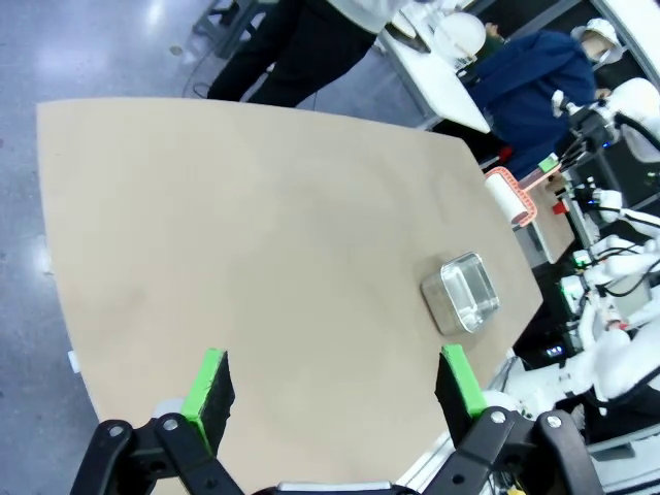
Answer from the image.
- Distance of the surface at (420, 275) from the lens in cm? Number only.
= 65
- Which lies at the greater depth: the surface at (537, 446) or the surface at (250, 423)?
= surface at (250, 423)
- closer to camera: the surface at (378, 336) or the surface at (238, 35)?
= surface at (378, 336)
